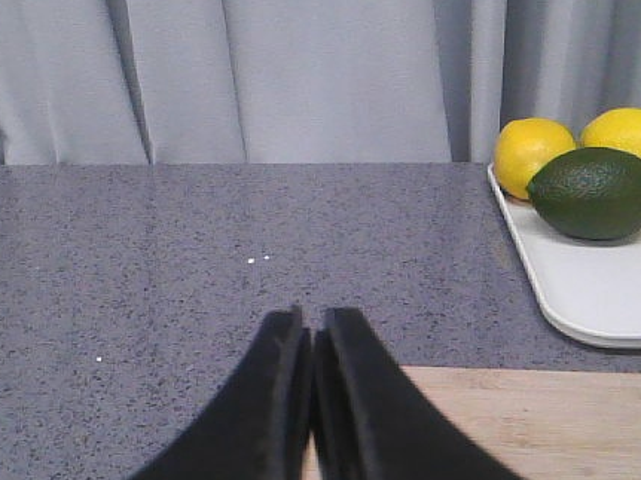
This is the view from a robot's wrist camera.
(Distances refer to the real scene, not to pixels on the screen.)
[request] Straight-line distance, point x=387, y=18 to point x=310, y=349? Tell me briefly.
[reply] Approximately 540 mm.
[request] What's the distance to point x=36, y=210 from the camera position? Tell me briefly.
[reply] Depth: 599 mm.
[request] What is the depth separation between point x=573, y=183 and point x=387, y=18, the farther of the two? Tell me briefly.
[reply] By about 116 mm.
